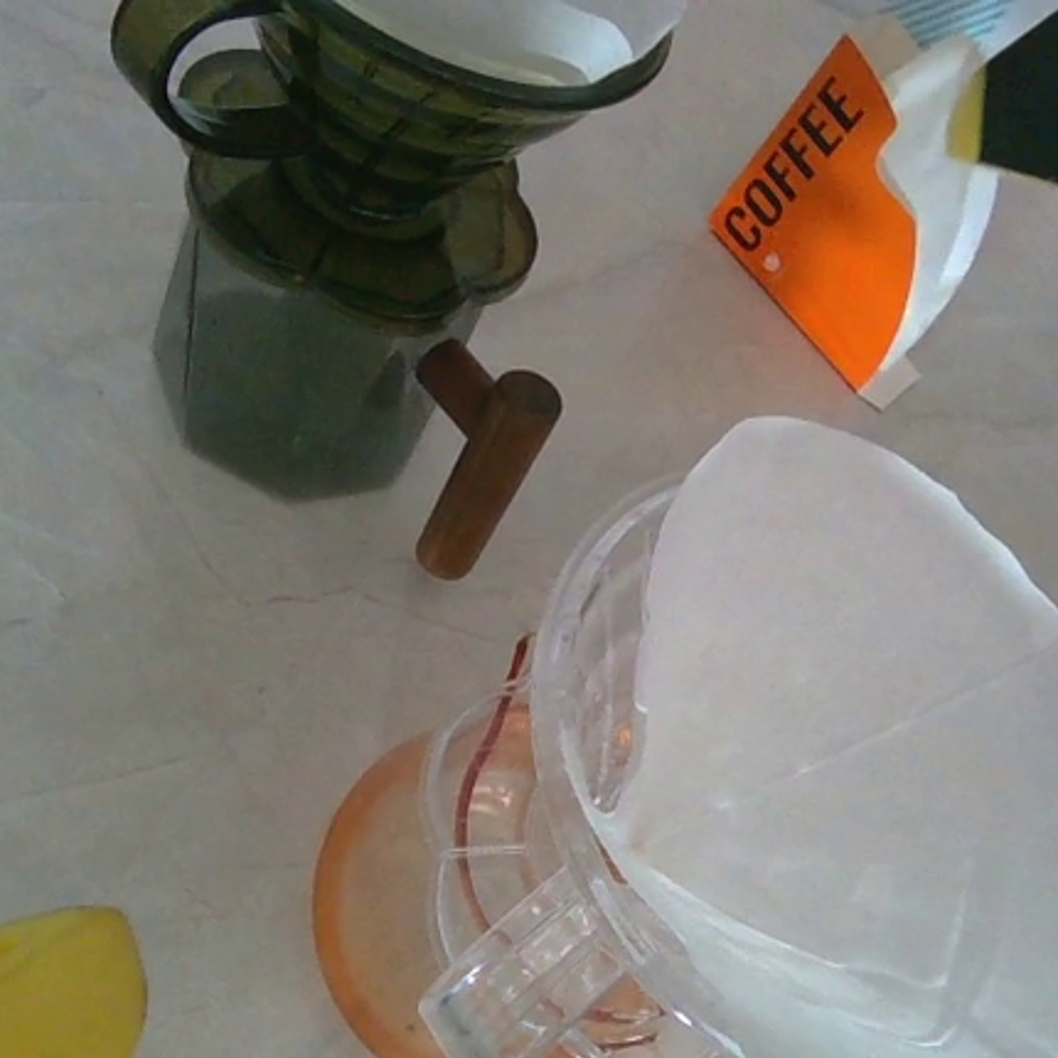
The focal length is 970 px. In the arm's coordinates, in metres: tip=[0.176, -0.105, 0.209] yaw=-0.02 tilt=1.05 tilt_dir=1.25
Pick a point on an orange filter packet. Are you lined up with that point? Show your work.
Orange filter packet: pixel (832, 234)
Where the gripper would land, going straight down: (446, 1018)
Error right in the picture ≈ 0.178 m
Error up in the picture ≈ 0.343 m
Picture right, in the arm's axes = (cos(yaw), sin(yaw)) = (cos(-0.02), sin(-0.02)) = (1.000, -0.020)
Picture up, in the arm's axes = (-sin(yaw), cos(yaw)) = (0.020, 1.000)
Move = error right × picture right + error up × picture up = 0.178 × (1.000, -0.020) + 0.343 × (0.020, 1.000) = (0.185, 0.339) m
New position = tip + move = (0.176, -0.105) + (0.185, 0.339) = (0.361, 0.234) m
Length of the move = √(0.185² + 0.339²) = 0.386 m
Lined up (within 0.02 m)? 0.386 ≥ 0.02, so no
